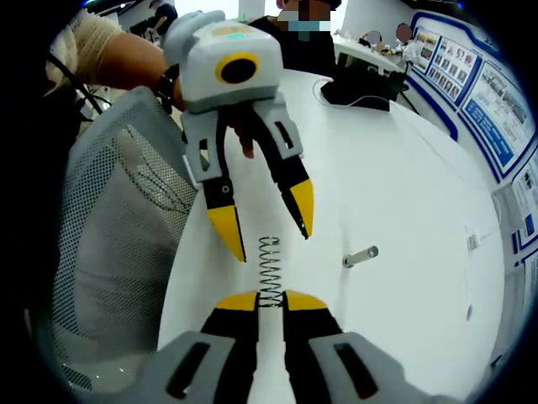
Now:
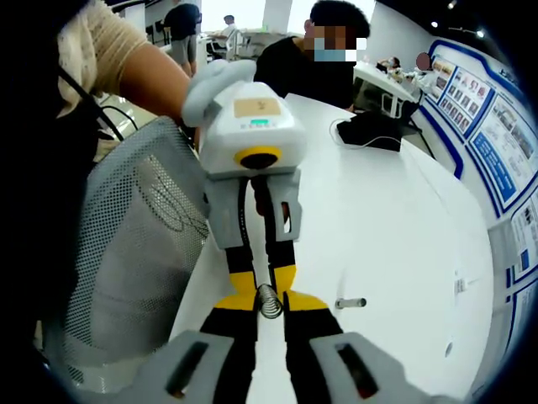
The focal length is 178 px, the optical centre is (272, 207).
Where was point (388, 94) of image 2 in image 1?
[374, 67]
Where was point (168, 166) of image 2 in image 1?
[147, 134]
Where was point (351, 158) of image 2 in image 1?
[339, 117]
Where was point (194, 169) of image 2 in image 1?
[175, 138]
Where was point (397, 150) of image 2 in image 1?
[386, 109]
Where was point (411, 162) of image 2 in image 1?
[403, 121]
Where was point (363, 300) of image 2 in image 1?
[374, 249]
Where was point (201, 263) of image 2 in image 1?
[187, 230]
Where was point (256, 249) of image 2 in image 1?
[247, 209]
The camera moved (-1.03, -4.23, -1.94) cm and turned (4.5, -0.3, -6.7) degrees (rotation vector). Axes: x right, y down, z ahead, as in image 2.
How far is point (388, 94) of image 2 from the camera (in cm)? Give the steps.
Same point in image 1: (374, 67)
Lens distortion: too large to triangulate
Depth ≈ 140.0 cm
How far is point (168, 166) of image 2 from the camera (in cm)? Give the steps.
Same point in image 1: (147, 134)
Lens distortion: too large to triangulate
Depth ≈ 19.3 cm
